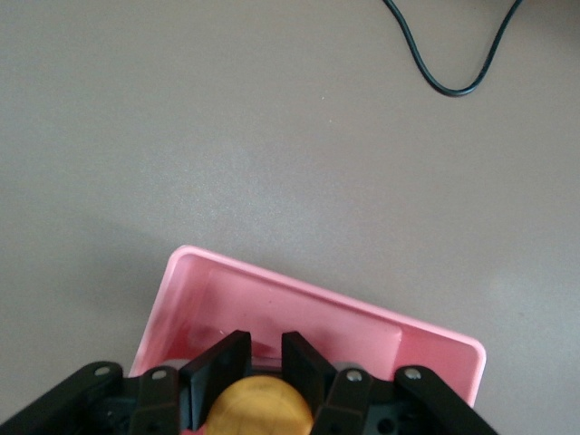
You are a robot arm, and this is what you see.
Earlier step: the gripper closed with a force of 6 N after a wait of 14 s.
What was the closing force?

6 N

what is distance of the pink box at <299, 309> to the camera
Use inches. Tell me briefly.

The pink box at <299, 309> sits about 8.5 inches away.

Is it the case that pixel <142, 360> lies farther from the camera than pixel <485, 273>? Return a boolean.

False

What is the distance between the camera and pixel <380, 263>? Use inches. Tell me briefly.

The depth is 8.9 inches.

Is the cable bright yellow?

No, it's dark.

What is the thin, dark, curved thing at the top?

It looks like a cable or cord.

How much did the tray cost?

The photo can't tell me what the tray cost.

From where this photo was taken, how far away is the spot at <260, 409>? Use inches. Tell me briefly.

Around 4.6 inches.

